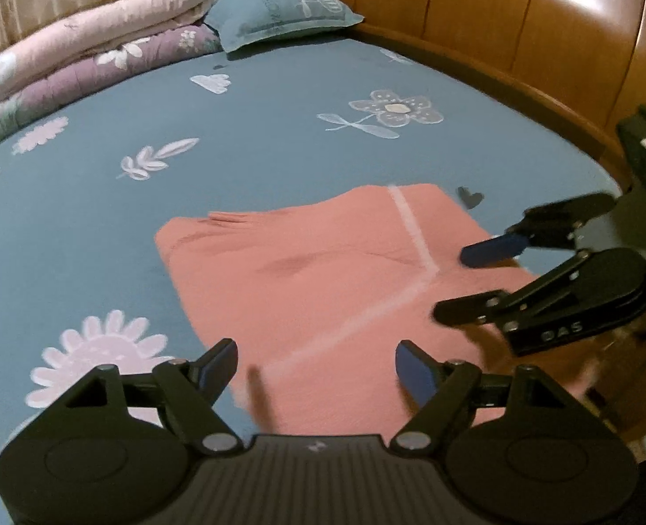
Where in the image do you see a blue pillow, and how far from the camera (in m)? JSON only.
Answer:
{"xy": [275, 9], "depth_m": 0.644}

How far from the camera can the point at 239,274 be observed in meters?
0.227

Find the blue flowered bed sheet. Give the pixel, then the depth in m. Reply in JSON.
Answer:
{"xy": [254, 145], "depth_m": 0.408}

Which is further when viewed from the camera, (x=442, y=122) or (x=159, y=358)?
(x=442, y=122)

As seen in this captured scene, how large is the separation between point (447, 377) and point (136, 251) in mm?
297

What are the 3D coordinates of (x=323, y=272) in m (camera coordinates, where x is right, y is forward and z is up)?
(0.000, 0.229, -0.007)

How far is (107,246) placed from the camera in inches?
11.26

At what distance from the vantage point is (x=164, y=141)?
0.410m

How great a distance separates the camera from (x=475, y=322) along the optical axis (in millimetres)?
173

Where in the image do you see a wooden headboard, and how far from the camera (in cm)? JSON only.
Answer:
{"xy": [518, 35], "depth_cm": 49.3}

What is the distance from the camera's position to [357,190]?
0.992ft

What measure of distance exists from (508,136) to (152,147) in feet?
1.953

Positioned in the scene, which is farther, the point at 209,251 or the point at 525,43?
the point at 525,43

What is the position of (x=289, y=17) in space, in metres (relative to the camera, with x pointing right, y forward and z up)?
(-0.083, 0.671, 0.639)

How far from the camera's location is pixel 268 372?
18.0 cm

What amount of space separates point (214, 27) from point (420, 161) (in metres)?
0.696

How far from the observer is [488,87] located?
0.611m

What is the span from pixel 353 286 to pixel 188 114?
43.2 centimetres

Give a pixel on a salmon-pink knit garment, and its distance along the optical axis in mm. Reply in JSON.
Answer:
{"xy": [320, 278], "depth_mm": 225}

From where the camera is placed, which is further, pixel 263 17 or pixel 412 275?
pixel 263 17

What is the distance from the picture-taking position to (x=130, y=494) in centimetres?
3.7
